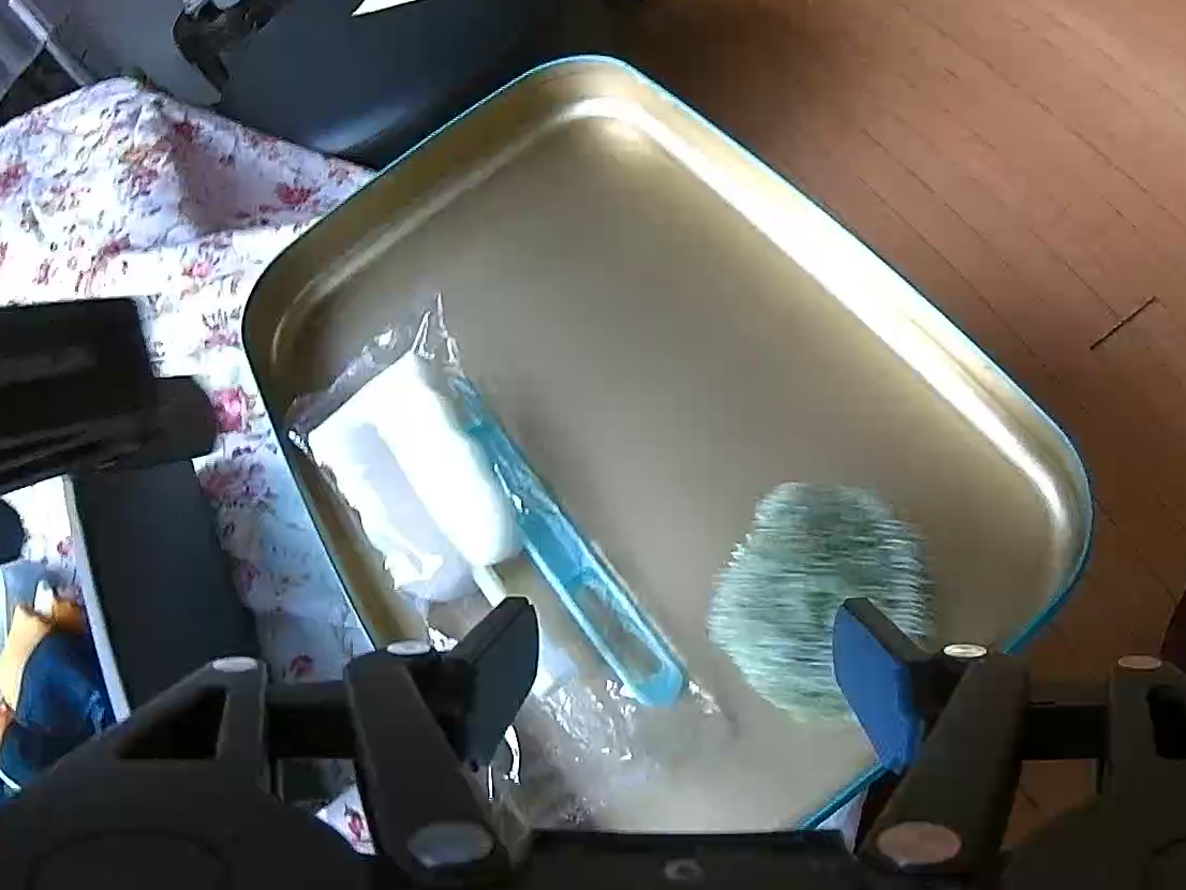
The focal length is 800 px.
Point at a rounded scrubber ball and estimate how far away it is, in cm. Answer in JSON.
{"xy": [820, 547], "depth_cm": 19.6}
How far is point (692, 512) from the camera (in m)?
0.25
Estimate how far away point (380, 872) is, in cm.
5.6
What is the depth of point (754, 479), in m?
0.25
